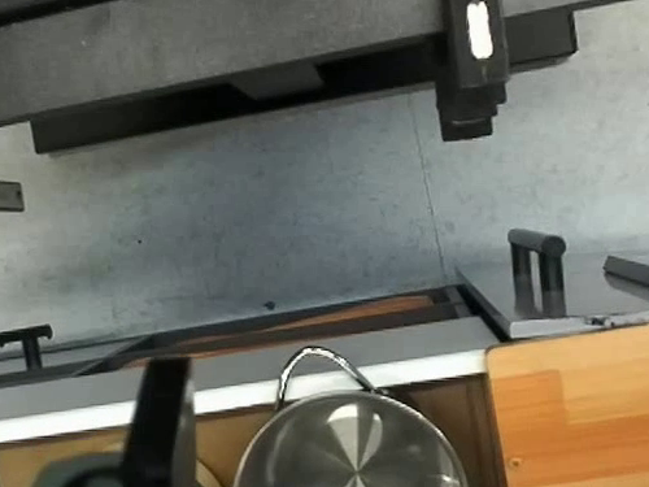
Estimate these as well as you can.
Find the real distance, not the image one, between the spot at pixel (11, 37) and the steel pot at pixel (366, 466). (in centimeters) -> approx 29.8 centimeters
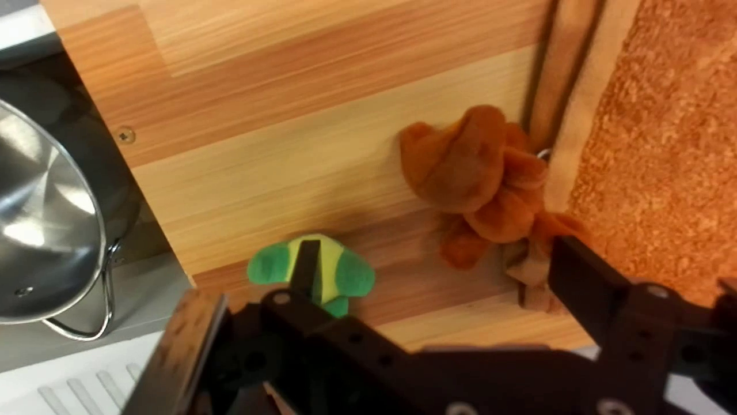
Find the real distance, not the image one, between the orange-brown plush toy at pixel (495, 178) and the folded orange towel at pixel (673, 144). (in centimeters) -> approx 8.2 centimeters
